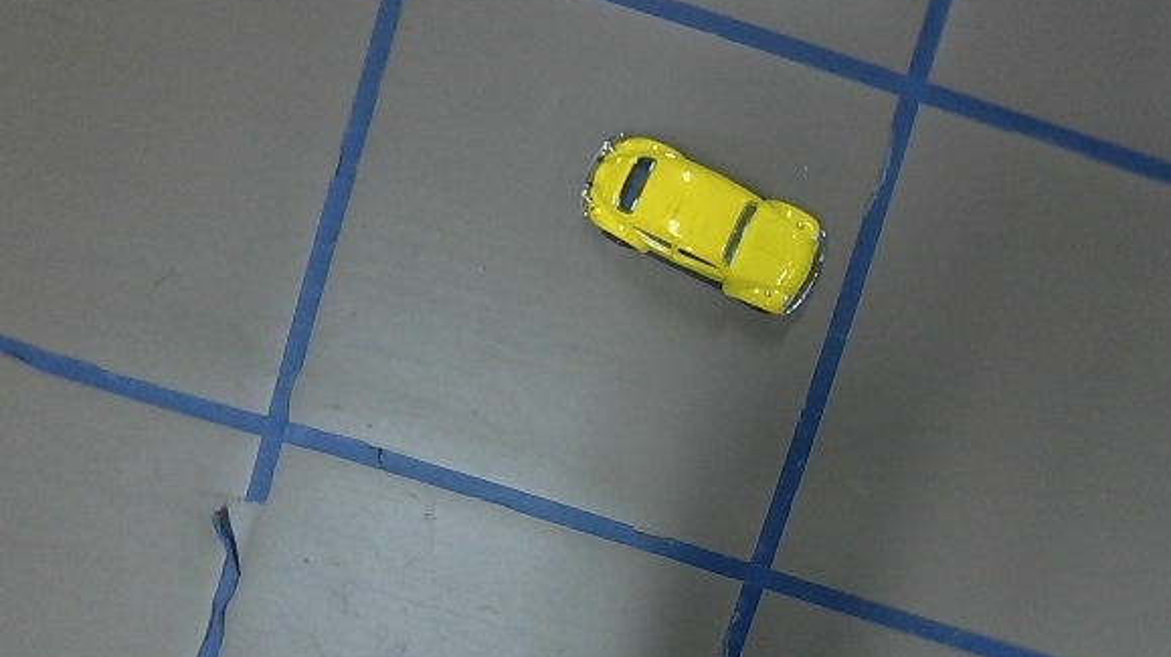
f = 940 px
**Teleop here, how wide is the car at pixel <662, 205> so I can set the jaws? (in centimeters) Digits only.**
4.4

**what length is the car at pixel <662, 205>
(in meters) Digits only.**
0.114

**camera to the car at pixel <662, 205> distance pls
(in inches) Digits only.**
16.3

